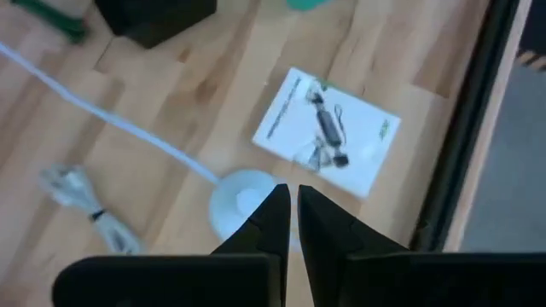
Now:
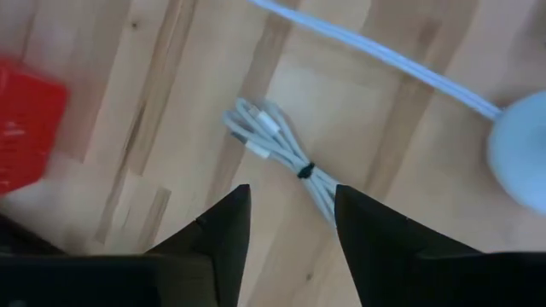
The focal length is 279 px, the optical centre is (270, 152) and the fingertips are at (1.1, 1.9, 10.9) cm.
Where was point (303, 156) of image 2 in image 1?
[97, 205]
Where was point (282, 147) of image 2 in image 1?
[81, 199]
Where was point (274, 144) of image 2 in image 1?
[74, 196]
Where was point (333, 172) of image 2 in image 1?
[123, 216]
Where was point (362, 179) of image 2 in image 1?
[143, 222]
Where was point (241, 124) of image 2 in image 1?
[52, 182]
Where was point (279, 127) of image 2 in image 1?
[83, 184]
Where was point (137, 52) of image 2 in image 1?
out of view
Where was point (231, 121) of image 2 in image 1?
[45, 180]
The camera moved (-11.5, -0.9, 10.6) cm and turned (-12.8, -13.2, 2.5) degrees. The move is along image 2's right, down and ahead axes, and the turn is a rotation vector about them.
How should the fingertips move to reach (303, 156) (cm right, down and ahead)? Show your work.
Match in image 1: (97, 205)
Lens distortion: small
With the camera's turn undone = (97, 205) rotated by (12.8, 13.2, -2.5) degrees = (179, 145)
Shift in x = 179 − 303 = -124 px
Pixels from centre = 179 − 270 = -91 px
Depth = (focal length × move right − pixels from centre × move ahead) / shift = (279 × (-11.5) − (-91) × 10.6) / (-124) = (-3208.5 − (-964.6)) / (-124) = -2243.9 / (-124) = 18.1 cm
Right of the camera = (x − centre x) × depth / focal length = (303 − 270) × 18.1 / 279 = 2.1 cm
Down from the camera = (y − centre y) × depth / focal length = (156 − 152) × 18.1 / 279 = 0.3 cm
Offset = (right, down, depth) − fingertips = (2.1, 0.3, 18.1) − (1.1, 1.9, 10.9) = (1.0, -1.6, 7.2) cm
If I closed now, would that point be between the fingertips? no
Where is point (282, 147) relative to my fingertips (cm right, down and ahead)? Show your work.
Match in image 1: (81, 199)
Lens distortion: small
With the camera's turn undone = (81, 199) rotated by (12.8, 13.2, -2.5) degrees = (166, 140)
Shift in x = 166 − 282 = -116 px
Pixels from centre = 166 − 270 = -104 px
Depth = (focal length × move right − pixels from centre × move ahead) / shift = (279 × (-11.5) − (-104) × 10.6) / (-116) = (-3208.5 − (-1102.4)) / (-116) = -2106.1 / (-116) = 18.2 cm
Right of the camera = (x − centre x) × depth / focal length = (282 − 270) × 18.2 / 279 = 0.8 cm
Down from the camera = (y − centre y) × depth / focal length = (147 − 152) × 18.2 / 279 = -0.3 cm
Offset = (right, down, depth) − fingertips = (0.8, -0.3, 18.2) − (1.1, 1.9, 10.9) = (-0.3, -2.2, 7.3) cm
If I closed now, would that point be between the fingertips? no
